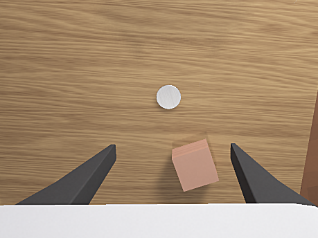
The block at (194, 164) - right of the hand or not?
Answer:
Yes.
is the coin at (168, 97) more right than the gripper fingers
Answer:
No.
